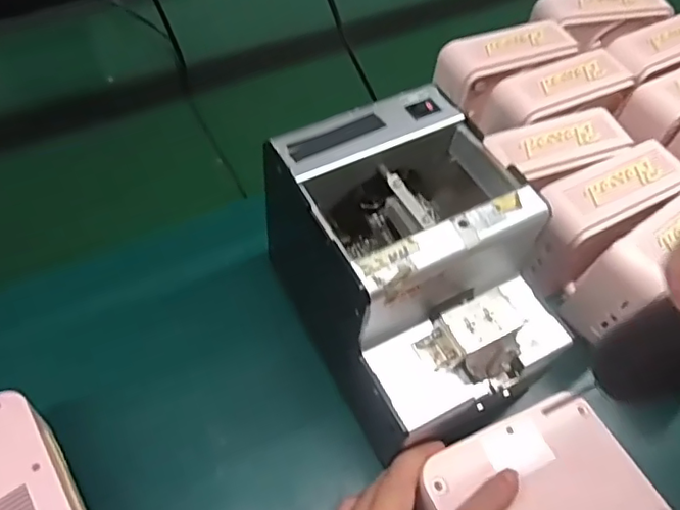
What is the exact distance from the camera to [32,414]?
343 millimetres

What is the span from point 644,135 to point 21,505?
20.09 inches

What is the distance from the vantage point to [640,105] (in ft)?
1.560

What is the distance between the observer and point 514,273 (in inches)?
14.96

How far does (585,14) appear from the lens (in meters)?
0.545

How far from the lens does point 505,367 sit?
34.7 cm

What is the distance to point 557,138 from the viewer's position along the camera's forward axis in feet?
1.411

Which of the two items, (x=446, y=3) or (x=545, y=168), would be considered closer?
(x=545, y=168)

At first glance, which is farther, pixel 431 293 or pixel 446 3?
pixel 446 3

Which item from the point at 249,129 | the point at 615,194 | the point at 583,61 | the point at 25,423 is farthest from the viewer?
the point at 249,129

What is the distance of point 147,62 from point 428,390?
646 mm

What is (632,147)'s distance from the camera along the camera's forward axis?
43.6 cm

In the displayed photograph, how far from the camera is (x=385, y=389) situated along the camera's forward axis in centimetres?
33.4

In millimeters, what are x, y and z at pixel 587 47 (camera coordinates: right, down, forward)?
(241, -204, 556)

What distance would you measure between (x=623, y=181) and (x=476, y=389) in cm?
19.2

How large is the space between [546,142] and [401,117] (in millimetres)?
133

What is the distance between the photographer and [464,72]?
0.481 meters

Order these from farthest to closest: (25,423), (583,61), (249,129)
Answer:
1. (249,129)
2. (583,61)
3. (25,423)

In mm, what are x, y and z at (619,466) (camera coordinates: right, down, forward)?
(166, 125, 352)

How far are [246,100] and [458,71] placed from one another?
32.1cm

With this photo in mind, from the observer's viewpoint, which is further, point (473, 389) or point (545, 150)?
point (545, 150)

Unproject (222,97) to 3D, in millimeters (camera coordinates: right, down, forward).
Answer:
(-145, -196, 690)

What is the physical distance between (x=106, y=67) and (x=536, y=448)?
2.332 feet
